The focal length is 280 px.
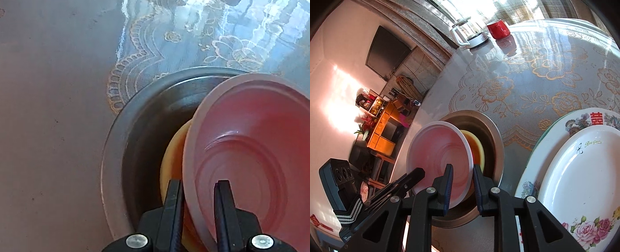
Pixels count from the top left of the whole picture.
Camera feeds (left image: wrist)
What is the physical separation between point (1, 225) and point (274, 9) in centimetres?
49.7

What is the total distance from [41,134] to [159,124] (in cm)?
9.4

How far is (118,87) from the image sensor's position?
0.773 ft

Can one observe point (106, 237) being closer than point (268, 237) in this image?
No

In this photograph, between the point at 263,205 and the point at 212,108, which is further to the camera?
the point at 263,205

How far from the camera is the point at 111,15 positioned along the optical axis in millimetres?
303

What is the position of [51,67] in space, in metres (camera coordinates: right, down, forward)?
(-0.096, -0.052, 0.236)

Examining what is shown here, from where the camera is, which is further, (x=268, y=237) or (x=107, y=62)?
(x=107, y=62)

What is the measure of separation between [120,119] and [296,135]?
0.111 meters

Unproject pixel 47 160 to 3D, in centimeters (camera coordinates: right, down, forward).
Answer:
(-7.6, 2.4, 18.2)

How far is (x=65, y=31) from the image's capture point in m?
0.270

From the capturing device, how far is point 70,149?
191 millimetres

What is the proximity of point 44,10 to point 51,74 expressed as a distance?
115 millimetres

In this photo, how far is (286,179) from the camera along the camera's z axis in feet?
0.526

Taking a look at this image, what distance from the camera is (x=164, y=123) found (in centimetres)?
16.1

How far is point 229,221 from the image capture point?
0.087m

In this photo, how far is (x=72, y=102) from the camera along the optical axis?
21.6 cm
